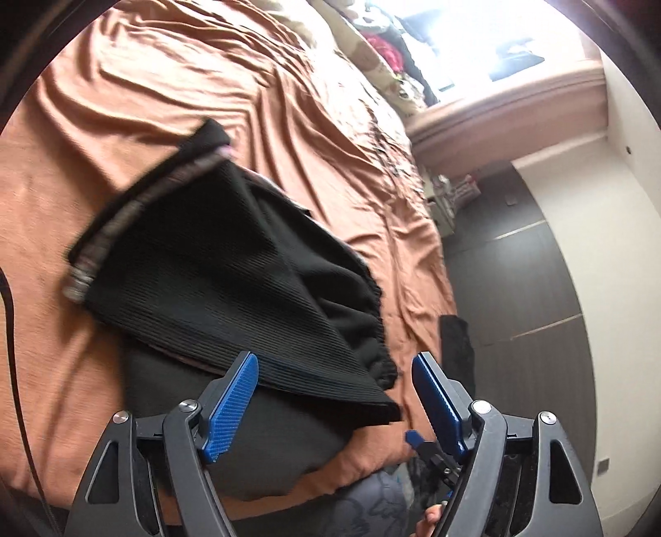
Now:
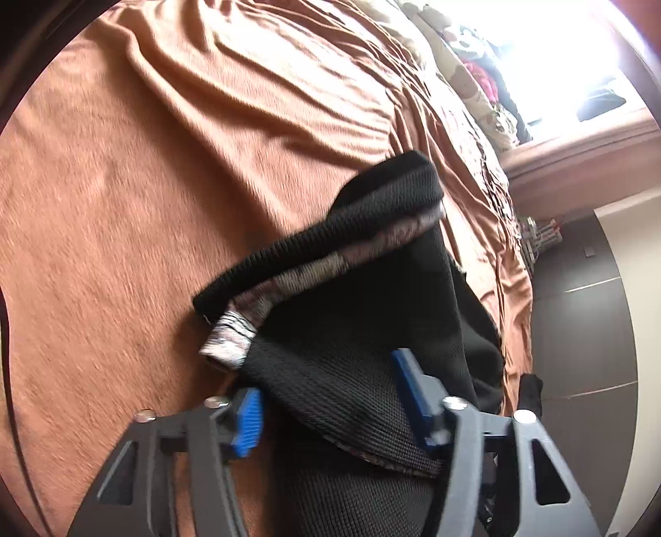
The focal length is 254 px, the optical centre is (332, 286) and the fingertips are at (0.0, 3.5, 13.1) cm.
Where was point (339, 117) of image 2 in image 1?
[192, 107]
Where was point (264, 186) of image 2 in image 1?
[117, 170]
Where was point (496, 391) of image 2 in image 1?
[363, 314]
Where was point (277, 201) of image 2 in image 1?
[125, 178]
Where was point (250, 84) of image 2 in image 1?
[118, 98]
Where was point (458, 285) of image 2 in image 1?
[288, 214]
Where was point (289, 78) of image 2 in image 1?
[151, 85]
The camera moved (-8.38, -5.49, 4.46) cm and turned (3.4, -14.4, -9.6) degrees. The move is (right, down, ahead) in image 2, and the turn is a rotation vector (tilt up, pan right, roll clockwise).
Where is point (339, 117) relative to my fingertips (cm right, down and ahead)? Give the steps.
Same point in image 1: (192, 107)
Lens distortion: too large to triangulate
Estimated depth ~ 22.3 cm
Right of the camera ~ 0.8 cm
Down from the camera ~ -17.7 cm
From the fingertips = (right, down, depth) - fingertips = (0.8, -17.7, 22.3) - (0.0, 3.5, 13.1) = (0.8, -21.2, 9.2) cm
Between the fingers? no
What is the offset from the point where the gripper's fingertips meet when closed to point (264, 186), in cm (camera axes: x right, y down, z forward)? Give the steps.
Same point in image 1: (117, 170)
Lens distortion: too large to triangulate
Estimated depth ~ 13.6 cm
Right of the camera ~ -3.9 cm
Down from the camera ~ -5.8 cm
From the fingertips = (right, down, depth) - fingertips = (-3.9, -5.8, 13.6) - (0.0, 3.5, 13.1) = (-3.9, -9.3, 0.5) cm
Between the fingers? no
